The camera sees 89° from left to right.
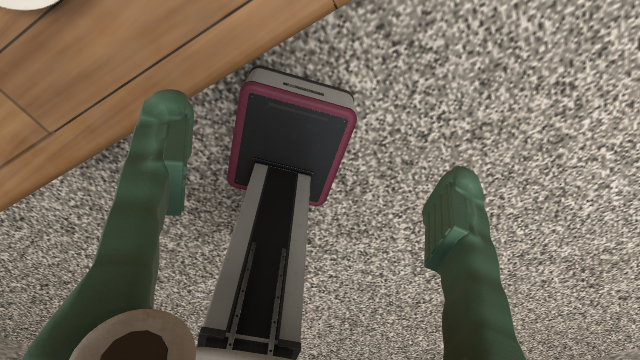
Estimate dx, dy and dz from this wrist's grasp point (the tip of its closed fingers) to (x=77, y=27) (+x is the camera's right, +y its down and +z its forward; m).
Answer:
(-0.249, -0.148, 0.198)

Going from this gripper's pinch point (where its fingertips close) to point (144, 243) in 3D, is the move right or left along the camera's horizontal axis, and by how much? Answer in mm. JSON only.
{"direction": "left", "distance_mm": 38}

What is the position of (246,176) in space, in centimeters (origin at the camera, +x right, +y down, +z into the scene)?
(-26.9, -1.3, 118.7)

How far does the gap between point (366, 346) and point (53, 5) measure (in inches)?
99.63

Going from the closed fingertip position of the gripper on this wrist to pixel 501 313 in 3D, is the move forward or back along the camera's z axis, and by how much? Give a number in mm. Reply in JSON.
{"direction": "back", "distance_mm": 53}

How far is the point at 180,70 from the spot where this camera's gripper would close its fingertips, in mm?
293

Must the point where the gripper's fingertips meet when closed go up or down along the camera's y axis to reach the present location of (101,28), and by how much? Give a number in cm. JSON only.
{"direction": "up", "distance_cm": 14.7}

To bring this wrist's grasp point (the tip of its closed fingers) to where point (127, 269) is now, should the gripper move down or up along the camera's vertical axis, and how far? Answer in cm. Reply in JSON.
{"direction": "down", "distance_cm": 2.6}

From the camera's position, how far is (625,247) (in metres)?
1.73

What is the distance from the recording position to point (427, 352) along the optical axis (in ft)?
7.86

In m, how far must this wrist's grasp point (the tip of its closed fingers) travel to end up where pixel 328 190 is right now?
1.09

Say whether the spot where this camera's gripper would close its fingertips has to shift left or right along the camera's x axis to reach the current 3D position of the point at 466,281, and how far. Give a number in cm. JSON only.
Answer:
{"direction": "right", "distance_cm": 4.2}

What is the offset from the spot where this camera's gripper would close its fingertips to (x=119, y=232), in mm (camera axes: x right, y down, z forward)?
(-43, 20, -66)

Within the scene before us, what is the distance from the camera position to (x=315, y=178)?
118.9 centimetres

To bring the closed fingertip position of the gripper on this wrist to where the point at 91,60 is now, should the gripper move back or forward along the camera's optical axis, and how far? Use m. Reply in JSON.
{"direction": "forward", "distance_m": 0.218}

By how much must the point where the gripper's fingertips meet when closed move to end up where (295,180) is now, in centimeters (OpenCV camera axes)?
(-8.4, 1.0, 98.0)

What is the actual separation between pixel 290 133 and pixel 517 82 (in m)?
0.88

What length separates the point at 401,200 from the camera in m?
1.55

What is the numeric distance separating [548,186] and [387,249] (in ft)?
2.67

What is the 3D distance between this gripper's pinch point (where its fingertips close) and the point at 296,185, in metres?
0.96
